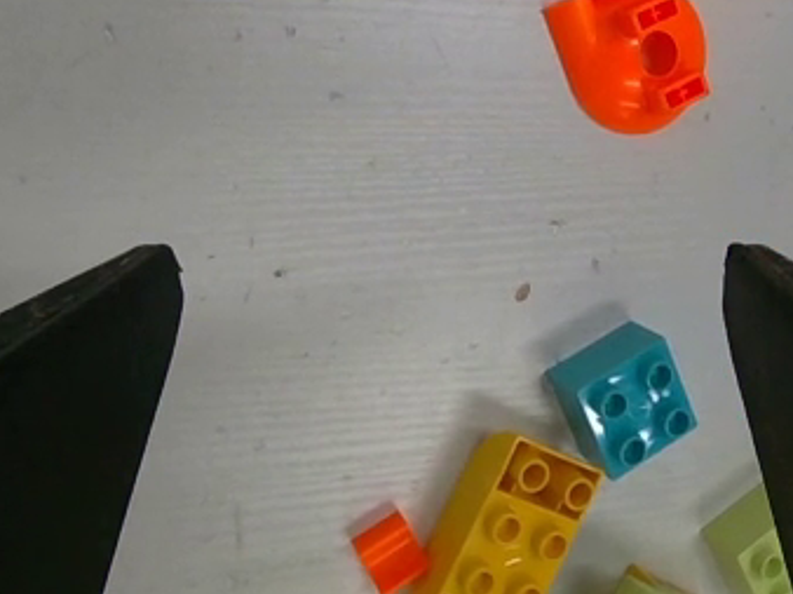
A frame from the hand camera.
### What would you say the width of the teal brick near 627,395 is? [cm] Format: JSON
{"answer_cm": 4}

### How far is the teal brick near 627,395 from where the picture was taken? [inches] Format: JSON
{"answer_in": 10}

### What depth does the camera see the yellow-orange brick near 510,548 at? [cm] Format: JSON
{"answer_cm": 25}

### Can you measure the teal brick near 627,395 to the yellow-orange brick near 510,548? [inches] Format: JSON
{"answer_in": 2}

